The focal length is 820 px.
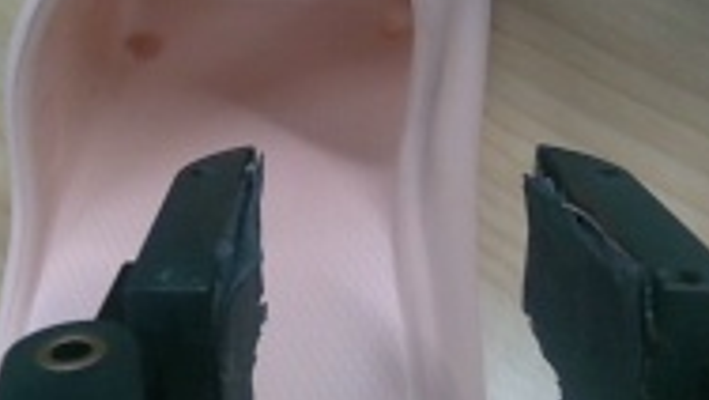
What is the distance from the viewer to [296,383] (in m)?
0.172

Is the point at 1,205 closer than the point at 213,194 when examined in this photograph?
No

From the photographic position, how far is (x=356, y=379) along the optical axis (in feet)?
0.562

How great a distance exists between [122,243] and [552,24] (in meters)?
0.126

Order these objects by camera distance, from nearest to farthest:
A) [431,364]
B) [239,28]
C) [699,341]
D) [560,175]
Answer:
[699,341], [560,175], [431,364], [239,28]

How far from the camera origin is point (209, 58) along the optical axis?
224 millimetres

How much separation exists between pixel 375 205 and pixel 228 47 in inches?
2.65

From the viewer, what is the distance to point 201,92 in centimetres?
21.8

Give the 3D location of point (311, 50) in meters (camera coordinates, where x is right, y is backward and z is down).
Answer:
(-0.012, -0.223, -0.041)

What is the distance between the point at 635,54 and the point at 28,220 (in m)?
0.158

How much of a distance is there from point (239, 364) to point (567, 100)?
0.149 meters

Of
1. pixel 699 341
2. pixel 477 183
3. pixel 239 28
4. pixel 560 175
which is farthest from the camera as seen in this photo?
pixel 239 28

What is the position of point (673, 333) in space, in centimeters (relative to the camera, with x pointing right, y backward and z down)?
(2.8, -7.3, 1.2)

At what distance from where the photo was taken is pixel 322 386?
0.171m

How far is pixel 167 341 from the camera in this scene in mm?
73

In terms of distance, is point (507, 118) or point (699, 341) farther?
point (507, 118)

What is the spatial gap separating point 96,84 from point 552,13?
12.5 centimetres

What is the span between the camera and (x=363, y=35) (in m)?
0.225

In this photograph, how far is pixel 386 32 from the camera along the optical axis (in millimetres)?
225

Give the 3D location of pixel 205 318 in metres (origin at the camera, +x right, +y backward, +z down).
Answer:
(-0.013, -0.073, 0.010)

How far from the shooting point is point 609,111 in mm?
204
